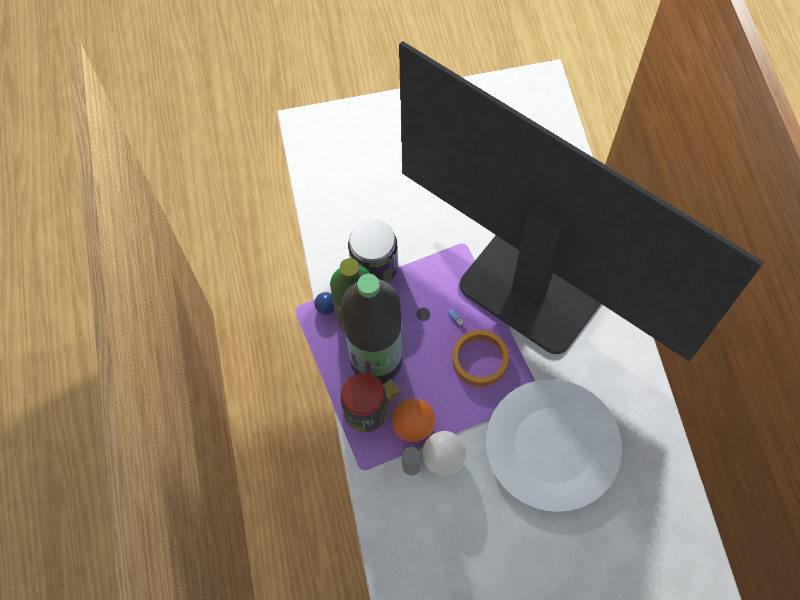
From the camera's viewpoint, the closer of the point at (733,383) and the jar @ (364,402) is the jar @ (364,402).
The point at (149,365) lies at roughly 1.6 metres from the camera.
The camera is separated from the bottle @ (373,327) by 1.4 metres.
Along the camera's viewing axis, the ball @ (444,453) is 1.5 metres out.
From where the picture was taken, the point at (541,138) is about 1.3 metres away.
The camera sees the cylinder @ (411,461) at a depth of 1.5 metres.
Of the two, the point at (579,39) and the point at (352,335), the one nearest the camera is the point at (352,335).
